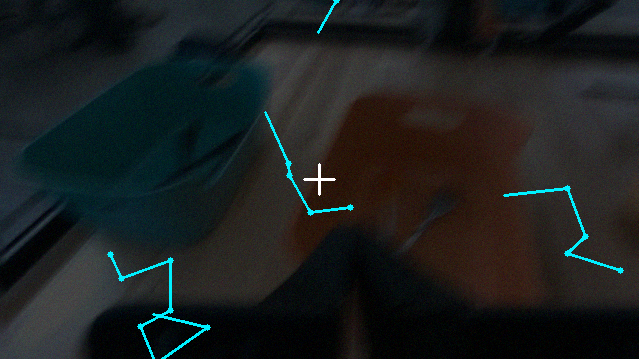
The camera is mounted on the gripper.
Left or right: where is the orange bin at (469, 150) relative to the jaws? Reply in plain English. From what I can see, right.
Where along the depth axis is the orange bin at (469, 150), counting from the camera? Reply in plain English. The orange bin at (469, 150) sits about 296 mm away.
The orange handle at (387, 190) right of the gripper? yep
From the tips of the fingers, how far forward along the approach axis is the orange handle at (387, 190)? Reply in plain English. 183 mm from the fingertips.
